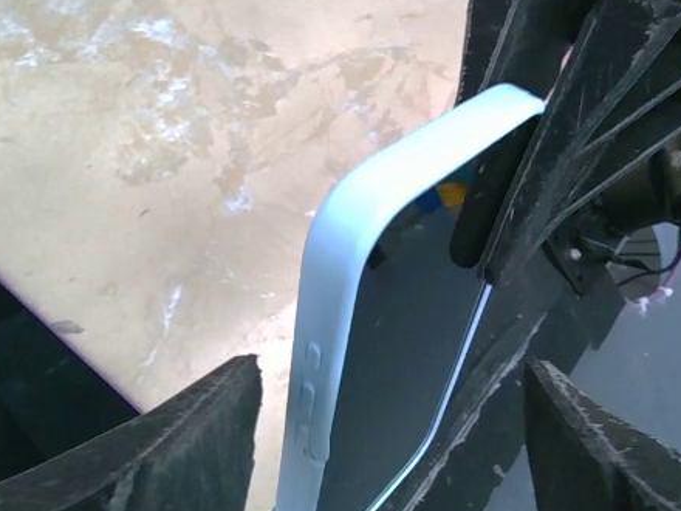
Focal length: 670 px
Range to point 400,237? Approximately 0.124 meters.
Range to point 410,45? Approximately 0.480 meters.
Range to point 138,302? Approximately 0.345 meters.
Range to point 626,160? Approximately 0.176 meters.
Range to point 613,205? Approximately 0.537 meters.
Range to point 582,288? Approximately 0.521 meters.
